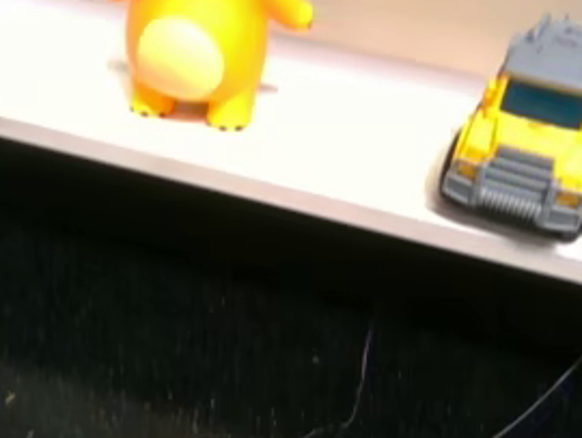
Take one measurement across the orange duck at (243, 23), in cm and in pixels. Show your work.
Physical span ≈ 8.4 cm
Endpoints: (128, 23), (309, 23)
Span in pixels = 309 - 128 = 181 px
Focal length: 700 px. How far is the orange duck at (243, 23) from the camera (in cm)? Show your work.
Distance from the camera = focal length · physical span / span in pixels = 700 · 8.4 / 181 = 32.5 cm
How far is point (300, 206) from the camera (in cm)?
30.6
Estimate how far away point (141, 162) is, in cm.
31.7
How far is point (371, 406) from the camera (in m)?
0.330
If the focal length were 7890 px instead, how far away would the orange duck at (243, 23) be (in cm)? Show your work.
Distance from the camera = focal length · physical span / span in pixels = 7890 · 8.4 / 181 = 366.2 cm
